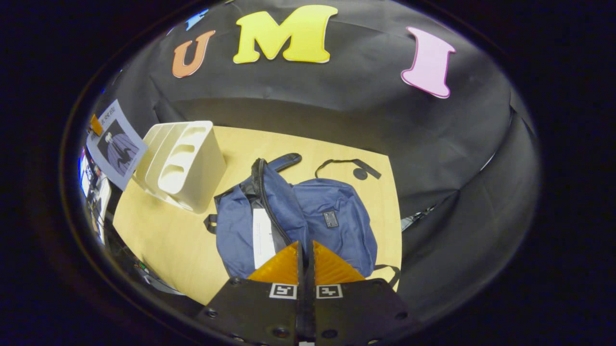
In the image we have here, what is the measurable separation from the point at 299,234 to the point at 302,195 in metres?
0.261

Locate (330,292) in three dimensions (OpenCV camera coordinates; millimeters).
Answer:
(13, 62, 65)

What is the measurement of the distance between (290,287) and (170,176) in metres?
0.456

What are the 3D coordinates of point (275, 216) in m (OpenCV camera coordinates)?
(-0.029, 0.032, 0.156)

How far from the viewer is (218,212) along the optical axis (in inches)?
15.04

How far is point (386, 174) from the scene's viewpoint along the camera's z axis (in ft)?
1.814

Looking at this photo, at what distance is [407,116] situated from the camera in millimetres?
390

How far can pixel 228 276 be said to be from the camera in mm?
318

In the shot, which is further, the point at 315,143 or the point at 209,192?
the point at 315,143

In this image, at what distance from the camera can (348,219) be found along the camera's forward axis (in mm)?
374

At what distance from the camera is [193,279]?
29.0 cm

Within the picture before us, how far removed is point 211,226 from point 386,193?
57.5cm

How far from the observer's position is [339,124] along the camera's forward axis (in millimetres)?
525

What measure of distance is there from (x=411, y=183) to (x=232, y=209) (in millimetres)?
754

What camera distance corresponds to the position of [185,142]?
350mm

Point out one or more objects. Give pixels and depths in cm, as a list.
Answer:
- unzipped blue fabric schoolbag (332, 226): 36.4 cm

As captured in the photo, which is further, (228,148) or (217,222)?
(228,148)

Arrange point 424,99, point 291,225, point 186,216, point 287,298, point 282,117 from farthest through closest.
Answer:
point 282,117 → point 186,216 → point 424,99 → point 291,225 → point 287,298
